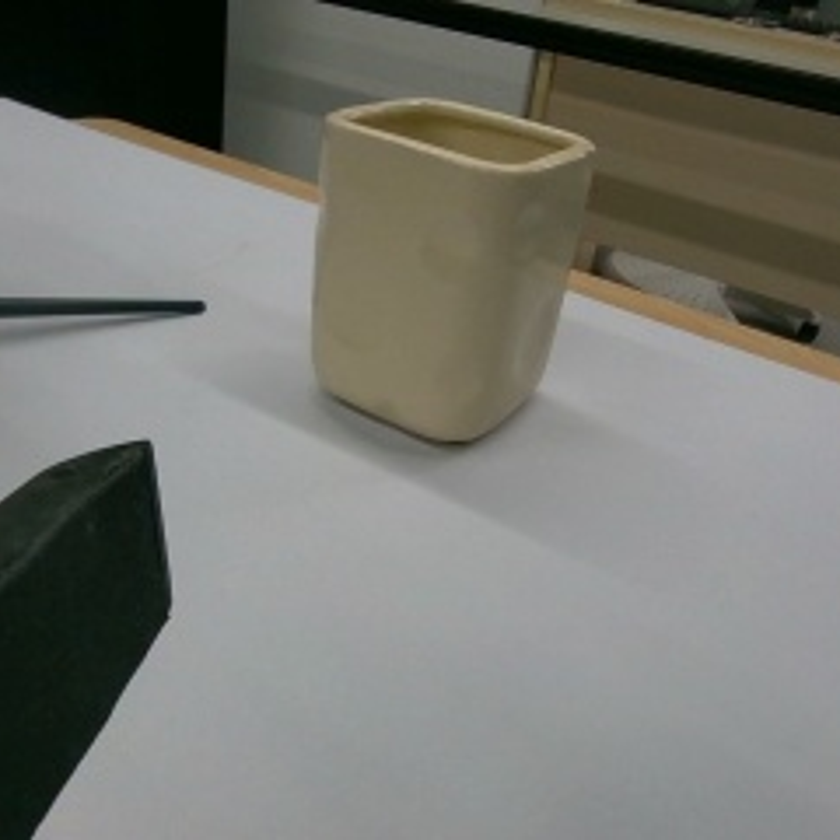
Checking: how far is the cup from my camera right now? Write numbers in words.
twenty-three centimetres
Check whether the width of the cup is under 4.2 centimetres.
no
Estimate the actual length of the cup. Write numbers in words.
thirteen centimetres
